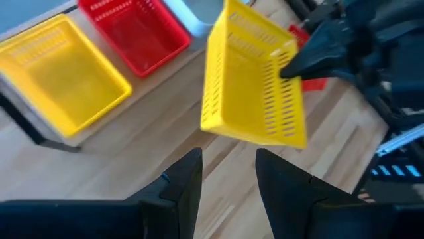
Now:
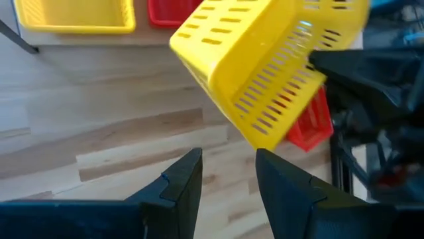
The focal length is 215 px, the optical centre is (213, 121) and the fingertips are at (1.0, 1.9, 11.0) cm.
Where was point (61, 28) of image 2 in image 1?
[89, 122]
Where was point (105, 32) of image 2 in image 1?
[114, 105]
